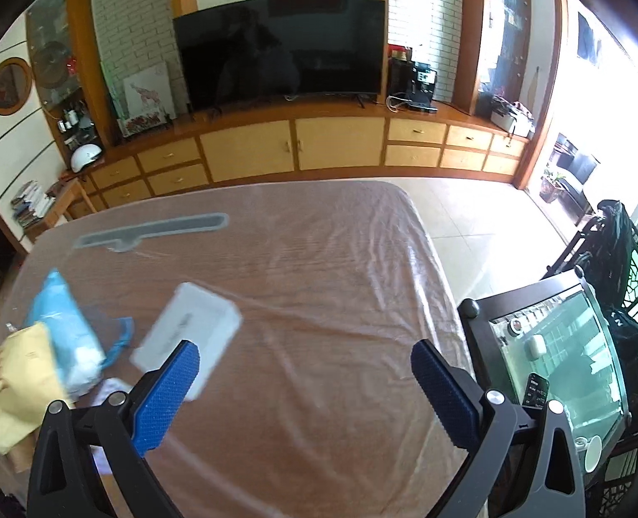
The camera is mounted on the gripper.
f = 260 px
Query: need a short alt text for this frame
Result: A two-jaw gripper with blue pads over a plastic-covered surface in a living room with a TV and a long wooden cabinet.
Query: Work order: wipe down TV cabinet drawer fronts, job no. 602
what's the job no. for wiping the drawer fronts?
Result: The job number is 602.
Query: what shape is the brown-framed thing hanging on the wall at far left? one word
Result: Round
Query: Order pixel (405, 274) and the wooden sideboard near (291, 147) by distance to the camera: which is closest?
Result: pixel (405, 274)
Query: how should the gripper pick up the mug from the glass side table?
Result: Grip it gently by the handle or rim and lift it straight up in case it has liquid in it.
